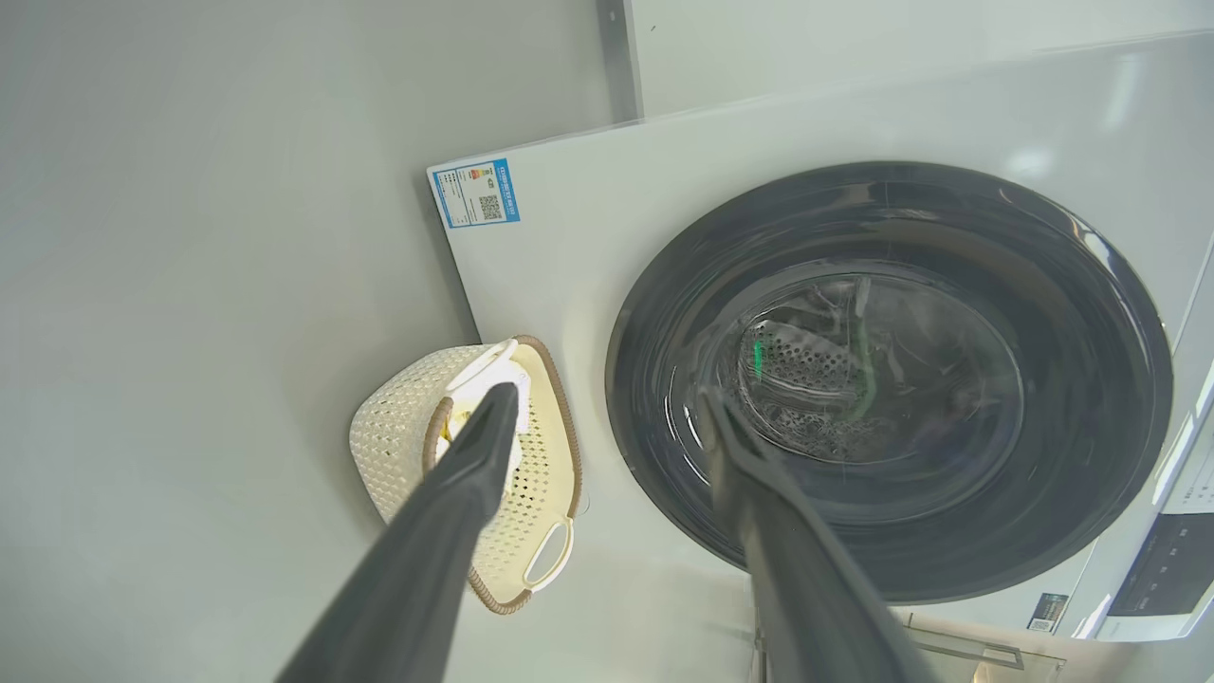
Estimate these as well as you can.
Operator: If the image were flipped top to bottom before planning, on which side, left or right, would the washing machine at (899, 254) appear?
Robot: right
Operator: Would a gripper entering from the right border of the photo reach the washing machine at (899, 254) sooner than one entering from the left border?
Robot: yes
